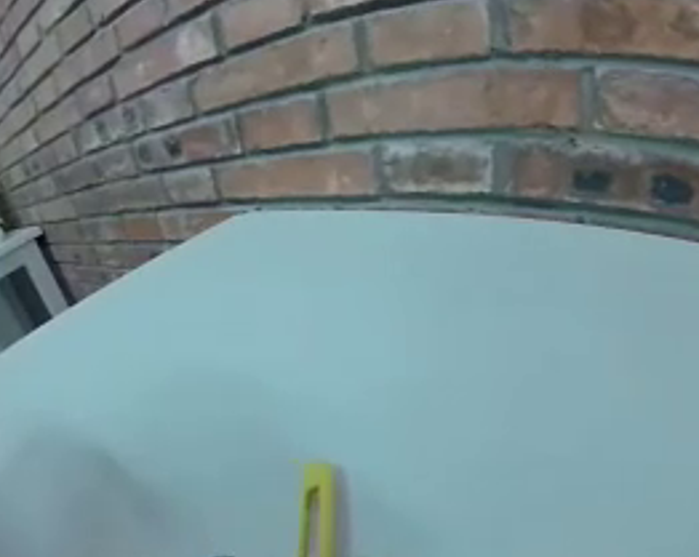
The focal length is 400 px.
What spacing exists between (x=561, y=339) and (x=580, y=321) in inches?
0.89

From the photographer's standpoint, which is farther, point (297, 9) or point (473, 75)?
point (297, 9)

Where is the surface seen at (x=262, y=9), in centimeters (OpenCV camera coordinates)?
(-8.0, -27.8, 38.4)

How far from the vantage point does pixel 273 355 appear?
0.712ft

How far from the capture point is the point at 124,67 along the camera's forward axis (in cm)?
51.6

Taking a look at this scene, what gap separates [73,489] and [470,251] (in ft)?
0.962

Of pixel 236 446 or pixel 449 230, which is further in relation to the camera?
pixel 449 230

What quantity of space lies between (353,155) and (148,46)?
1.077ft

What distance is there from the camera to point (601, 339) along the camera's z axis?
189mm

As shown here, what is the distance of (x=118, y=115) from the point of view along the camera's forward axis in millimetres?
567

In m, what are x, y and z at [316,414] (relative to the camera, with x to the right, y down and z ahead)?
(-0.014, 0.060, 0.171)

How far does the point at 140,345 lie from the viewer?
0.825 feet

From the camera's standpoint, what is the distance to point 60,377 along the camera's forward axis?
0.754ft

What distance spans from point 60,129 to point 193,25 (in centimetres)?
44.1

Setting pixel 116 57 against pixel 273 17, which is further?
pixel 116 57

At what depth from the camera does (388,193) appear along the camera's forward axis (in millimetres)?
409

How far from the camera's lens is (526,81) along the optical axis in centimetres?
30.3
